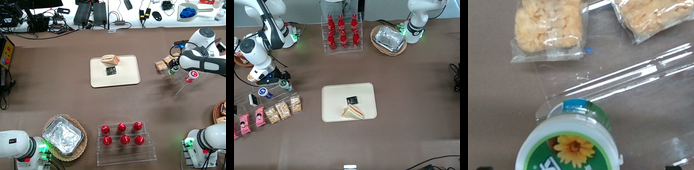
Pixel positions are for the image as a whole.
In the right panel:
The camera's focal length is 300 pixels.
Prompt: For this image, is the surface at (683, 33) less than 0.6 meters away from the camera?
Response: yep

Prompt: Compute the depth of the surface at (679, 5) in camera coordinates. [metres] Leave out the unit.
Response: 0.254

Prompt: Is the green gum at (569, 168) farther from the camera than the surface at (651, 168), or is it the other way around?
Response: surface at (651, 168)

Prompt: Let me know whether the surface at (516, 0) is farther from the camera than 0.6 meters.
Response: nope

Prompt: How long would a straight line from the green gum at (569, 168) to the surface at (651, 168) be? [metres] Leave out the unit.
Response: 0.196

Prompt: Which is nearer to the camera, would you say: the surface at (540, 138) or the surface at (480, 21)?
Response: surface at (540, 138)

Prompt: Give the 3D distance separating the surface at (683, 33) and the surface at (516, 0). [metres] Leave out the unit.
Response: 0.184

